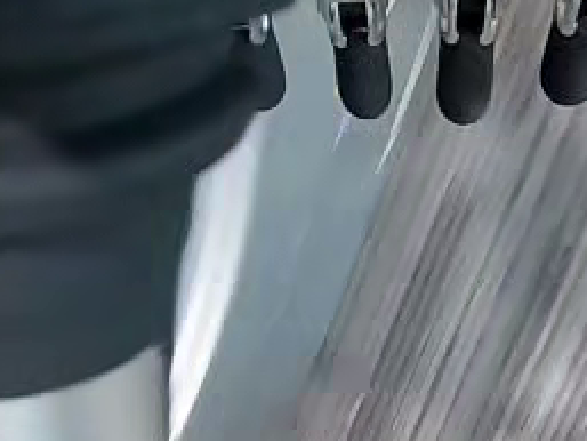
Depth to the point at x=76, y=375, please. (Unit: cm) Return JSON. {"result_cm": 7.7}
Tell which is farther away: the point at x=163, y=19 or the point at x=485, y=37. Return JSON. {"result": "point at x=485, y=37"}
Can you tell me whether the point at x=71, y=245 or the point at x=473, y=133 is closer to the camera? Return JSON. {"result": "point at x=71, y=245"}
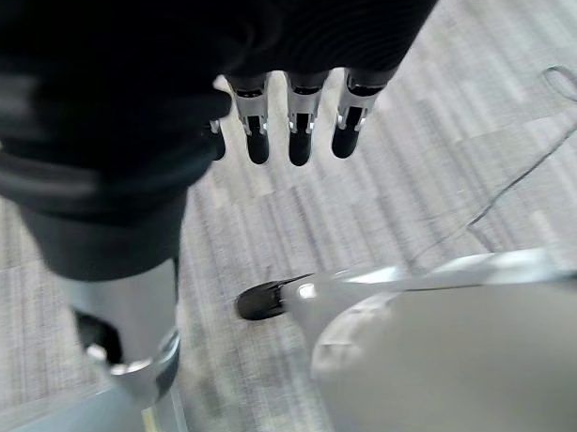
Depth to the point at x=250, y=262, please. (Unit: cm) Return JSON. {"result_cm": 62.1}
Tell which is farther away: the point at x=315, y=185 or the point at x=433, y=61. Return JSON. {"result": "point at x=433, y=61"}
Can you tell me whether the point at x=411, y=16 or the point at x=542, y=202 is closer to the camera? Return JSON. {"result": "point at x=411, y=16"}
